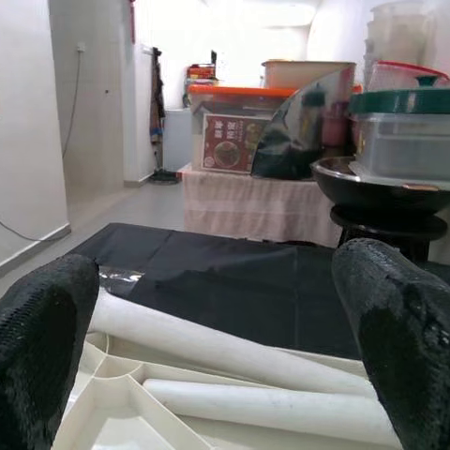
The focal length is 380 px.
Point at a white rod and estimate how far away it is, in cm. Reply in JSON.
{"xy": [227, 405], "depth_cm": 30.6}
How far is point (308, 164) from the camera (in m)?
1.175
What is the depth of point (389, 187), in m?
0.816
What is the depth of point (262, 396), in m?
0.314
